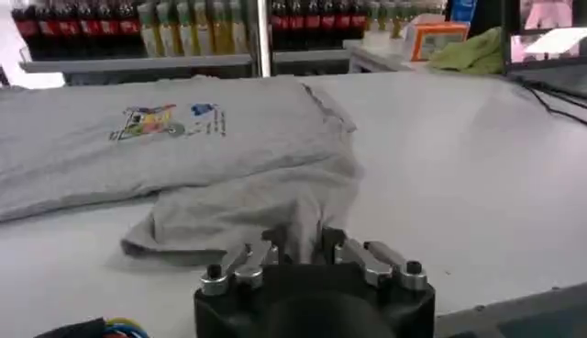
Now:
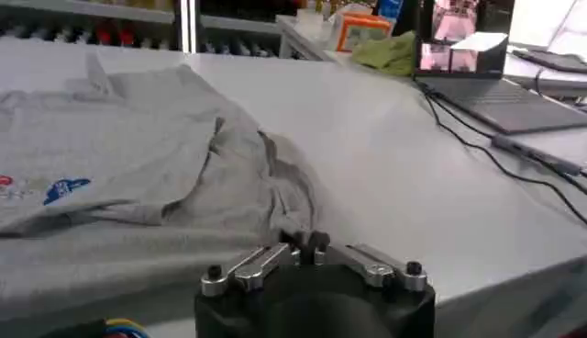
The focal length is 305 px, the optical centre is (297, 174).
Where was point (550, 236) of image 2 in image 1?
out of view
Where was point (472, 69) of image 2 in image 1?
[574, 54]
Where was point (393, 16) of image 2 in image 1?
[467, 20]
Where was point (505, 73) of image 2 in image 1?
out of view
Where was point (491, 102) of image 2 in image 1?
out of view
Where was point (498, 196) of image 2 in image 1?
out of view
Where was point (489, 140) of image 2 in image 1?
out of view
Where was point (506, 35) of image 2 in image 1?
out of view
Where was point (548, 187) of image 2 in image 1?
out of view
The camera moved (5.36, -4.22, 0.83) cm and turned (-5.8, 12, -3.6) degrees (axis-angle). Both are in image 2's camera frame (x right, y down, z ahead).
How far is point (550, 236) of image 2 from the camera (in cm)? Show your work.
Same point in image 1: out of view, so can't triangulate
Depth ≈ 32.1 cm
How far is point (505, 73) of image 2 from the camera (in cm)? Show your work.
Same point in image 1: out of view, so can't triangulate
Depth ≈ 102.6 cm
